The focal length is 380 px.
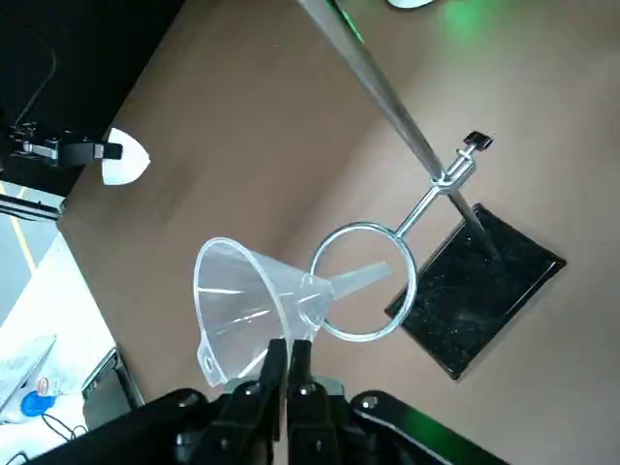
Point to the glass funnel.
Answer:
[254, 303]

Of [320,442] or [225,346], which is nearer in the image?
[320,442]

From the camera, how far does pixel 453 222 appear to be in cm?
55.5

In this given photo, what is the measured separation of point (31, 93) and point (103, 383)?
77.1cm

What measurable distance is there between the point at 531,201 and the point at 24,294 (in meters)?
1.414

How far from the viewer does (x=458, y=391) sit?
505 millimetres

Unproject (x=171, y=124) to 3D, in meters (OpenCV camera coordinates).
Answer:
(-0.363, -0.295, 0.971)

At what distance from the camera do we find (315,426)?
8.5cm

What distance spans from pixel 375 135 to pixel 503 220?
0.843 ft

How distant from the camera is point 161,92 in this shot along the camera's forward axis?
102.7 centimetres

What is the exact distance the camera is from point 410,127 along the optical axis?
6.96 inches

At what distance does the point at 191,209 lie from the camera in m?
0.861

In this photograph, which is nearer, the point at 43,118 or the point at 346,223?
the point at 346,223

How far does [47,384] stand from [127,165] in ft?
2.336

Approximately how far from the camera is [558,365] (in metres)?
0.454

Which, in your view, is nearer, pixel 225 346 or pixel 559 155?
pixel 225 346

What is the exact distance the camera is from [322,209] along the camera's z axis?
678mm

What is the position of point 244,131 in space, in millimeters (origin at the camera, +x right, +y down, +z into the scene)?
(-147, -234, 824)
